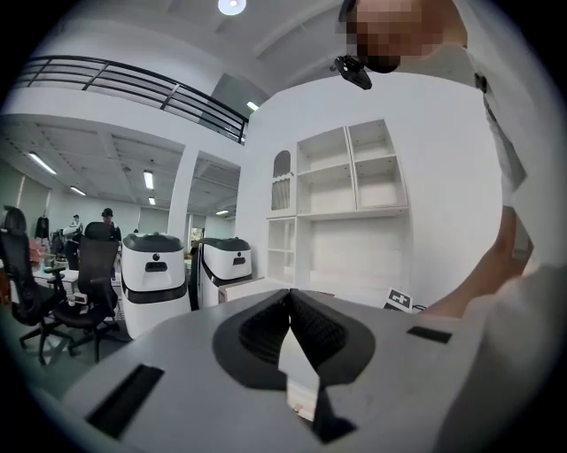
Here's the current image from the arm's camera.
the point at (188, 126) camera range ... 1.411 metres
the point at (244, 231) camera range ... 1.856 metres
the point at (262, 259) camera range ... 1.573 metres
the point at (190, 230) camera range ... 5.204 metres
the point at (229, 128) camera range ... 2.187 metres
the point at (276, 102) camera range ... 1.762 metres
